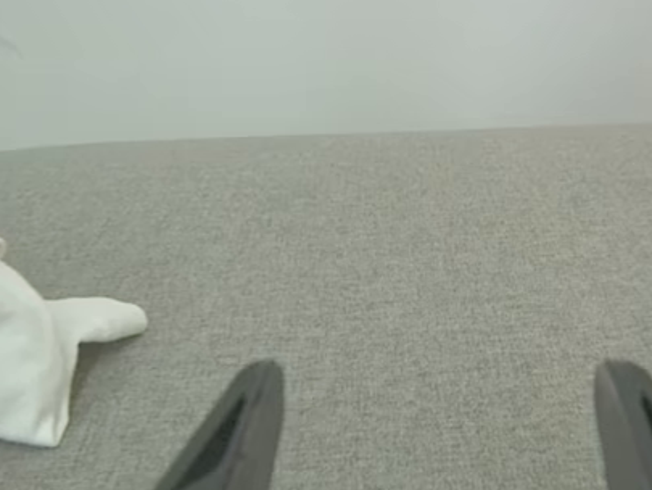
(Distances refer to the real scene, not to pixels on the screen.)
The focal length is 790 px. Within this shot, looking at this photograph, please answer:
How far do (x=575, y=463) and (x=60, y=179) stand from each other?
261 mm

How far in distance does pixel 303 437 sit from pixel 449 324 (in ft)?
0.183

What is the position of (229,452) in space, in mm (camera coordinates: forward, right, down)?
(91, -11, 24)

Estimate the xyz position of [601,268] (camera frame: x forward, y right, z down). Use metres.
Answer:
(0.235, 0.085, 0.007)

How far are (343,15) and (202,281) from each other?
0.983ft

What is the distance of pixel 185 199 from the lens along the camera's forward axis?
0.314 meters

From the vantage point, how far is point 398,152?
1.129ft

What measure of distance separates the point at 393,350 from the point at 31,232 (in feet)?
0.532

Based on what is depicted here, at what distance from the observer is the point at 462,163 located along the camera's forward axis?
32.2cm

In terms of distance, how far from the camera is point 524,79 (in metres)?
0.520

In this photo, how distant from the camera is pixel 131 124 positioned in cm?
54.7

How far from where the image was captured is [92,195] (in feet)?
1.082

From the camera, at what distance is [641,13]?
49.5 cm

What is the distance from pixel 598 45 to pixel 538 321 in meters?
0.349

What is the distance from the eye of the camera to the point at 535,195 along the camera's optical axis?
286mm

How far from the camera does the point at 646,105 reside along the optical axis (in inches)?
20.63

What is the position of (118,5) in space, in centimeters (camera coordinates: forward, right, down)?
(51.1, -12.6, -14.6)
